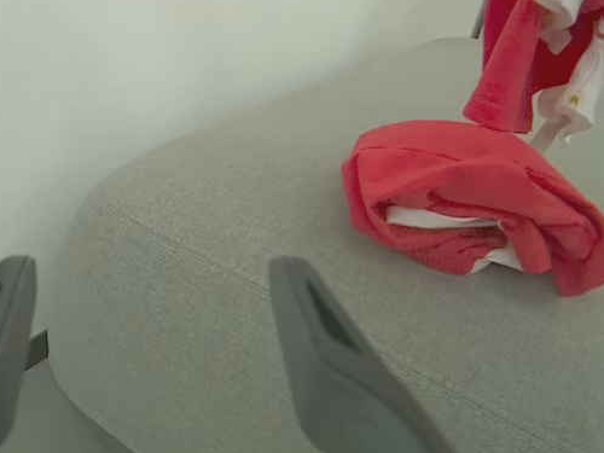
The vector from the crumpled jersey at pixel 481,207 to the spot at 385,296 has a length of 83 mm.
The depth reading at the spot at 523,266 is 404 mm.
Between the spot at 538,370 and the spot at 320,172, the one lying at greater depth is the spot at 320,172.
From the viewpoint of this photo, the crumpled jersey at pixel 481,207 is 383 mm away.
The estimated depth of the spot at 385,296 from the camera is 414 mm.
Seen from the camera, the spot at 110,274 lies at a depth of 460 mm.
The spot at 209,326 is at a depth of 427 mm.
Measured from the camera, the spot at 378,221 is 391 mm away.
